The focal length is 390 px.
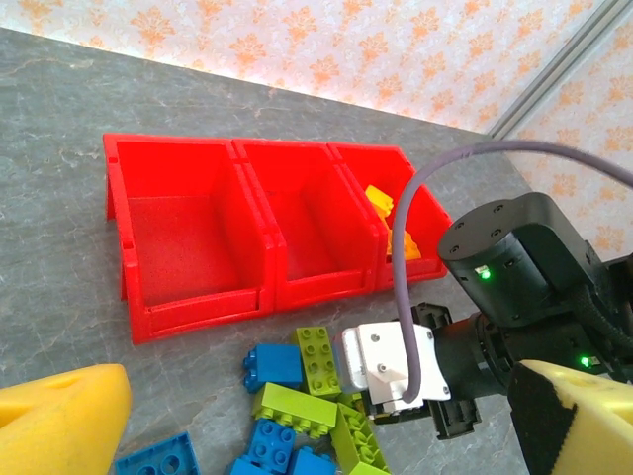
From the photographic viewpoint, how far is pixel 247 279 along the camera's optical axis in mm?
379

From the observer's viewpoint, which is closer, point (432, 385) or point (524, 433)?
point (524, 433)

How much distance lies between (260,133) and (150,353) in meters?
0.352

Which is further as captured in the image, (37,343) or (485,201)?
(485,201)

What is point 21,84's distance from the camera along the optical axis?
1.455 feet

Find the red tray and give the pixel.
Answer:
(188,306)

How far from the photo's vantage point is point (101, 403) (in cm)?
8.5

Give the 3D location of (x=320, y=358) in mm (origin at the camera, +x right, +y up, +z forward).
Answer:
(9, -111, 359)

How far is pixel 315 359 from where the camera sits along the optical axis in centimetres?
35.5

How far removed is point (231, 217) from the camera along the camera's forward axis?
15.61 inches

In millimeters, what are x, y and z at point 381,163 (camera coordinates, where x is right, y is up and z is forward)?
(94, 101, 527)

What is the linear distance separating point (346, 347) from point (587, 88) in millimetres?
834

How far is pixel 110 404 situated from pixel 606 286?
25.8 cm

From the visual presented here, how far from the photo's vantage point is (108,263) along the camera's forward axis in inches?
13.94

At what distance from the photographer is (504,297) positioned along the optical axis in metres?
0.226

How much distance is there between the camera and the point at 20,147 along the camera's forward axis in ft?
1.285

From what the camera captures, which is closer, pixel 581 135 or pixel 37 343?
pixel 37 343

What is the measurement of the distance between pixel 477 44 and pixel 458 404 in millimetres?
699
